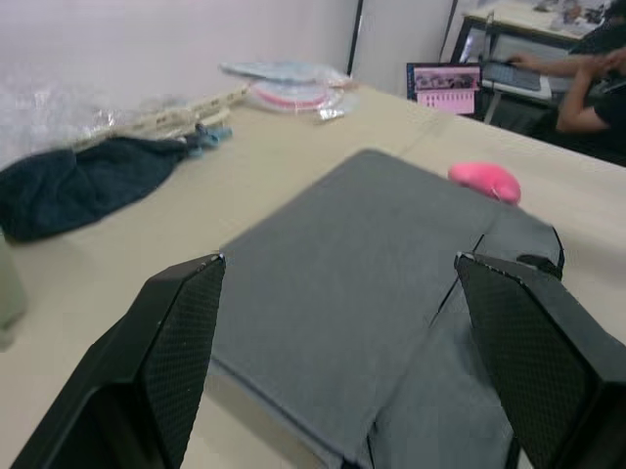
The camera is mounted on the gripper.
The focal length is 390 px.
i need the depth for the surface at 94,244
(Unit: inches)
~16.1in

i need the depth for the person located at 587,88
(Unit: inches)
~46.6in

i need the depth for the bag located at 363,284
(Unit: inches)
~13.8in

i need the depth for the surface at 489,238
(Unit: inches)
~16.8in

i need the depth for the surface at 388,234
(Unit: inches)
~16.5in

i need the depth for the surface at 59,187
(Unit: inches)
~16.3in

